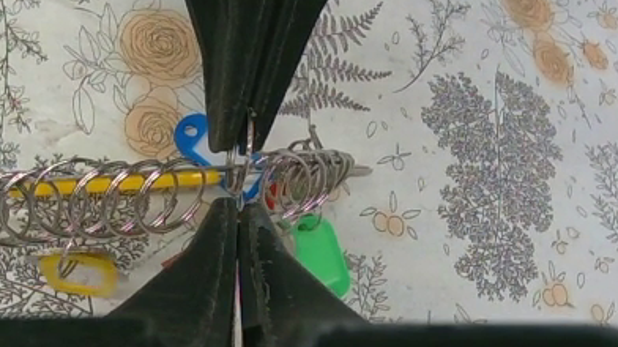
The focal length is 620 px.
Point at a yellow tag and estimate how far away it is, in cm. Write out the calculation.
Position in the image: (81, 261)
Edge pixels: (41, 273), (115, 273)
Apparent size = 115 - 41 = 74 px
Actual size ~ 2.7 cm
Depth = focal length * actual size / apparent size = 620 * 2.7 / 74 = 22.6 cm
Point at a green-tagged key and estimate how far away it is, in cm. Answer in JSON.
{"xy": [319, 251], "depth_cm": 24.3}
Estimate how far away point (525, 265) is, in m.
0.301
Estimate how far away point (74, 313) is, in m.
0.222
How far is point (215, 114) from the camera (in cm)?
16.1
